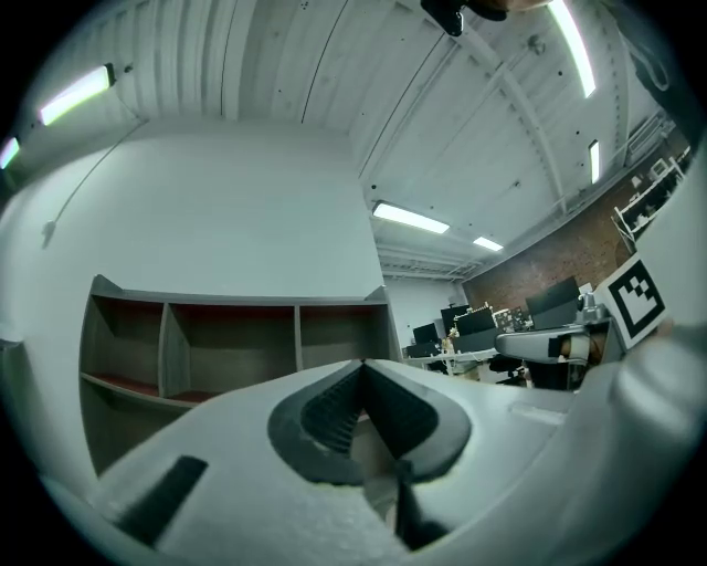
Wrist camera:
Camera-wise, the spot at pixel x=253, y=247 or the spot at pixel x=291, y=303, which is closer?
=> The spot at pixel x=291, y=303, it seems.
How much more distant than the spot at pixel x=317, y=182 is the spot at pixel x=394, y=289? Report lengths in inches.
=> Close to 126.3 in.
Tell me the distance from the viewpoint to the spot at pixel x=493, y=263. Report lengths in inches.
=> Looks like 156.7 in.
If I drew a straight line from the spot at pixel x=291, y=303 to the spot at pixel x=317, y=182, how long would it be? Report lengths in inches.
=> That's roughly 27.5 in.
Tell me how far into the scene the spot at pixel x=245, y=236 sits, measured from the camera. Report lengths in inches.
=> That's 20.2 in.
In this picture, how far from the camera is the spot at pixel x=292, y=232? Report lengths in inches.
=> 23.4 in from the camera.
